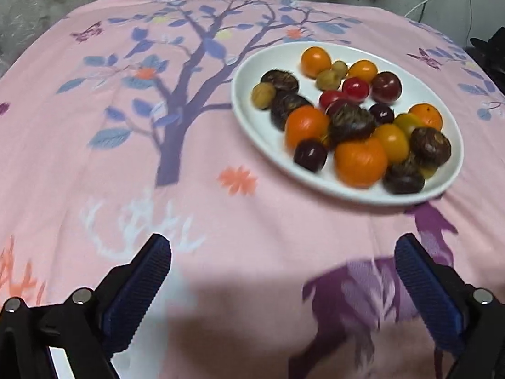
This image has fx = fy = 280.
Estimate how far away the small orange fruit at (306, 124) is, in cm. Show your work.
Real size: about 3.8 cm
Opposite edges: (285, 133), (327, 116)
Size in pixels = sqrt((327 - 285)^2 + (133 - 116)^2) = 45 px
Depth = focal length * real size / size in pixels = 280 * 3.8 / 45 = 23.6 cm
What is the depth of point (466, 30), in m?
0.985
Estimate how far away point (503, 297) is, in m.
0.179
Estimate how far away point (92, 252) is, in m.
0.168
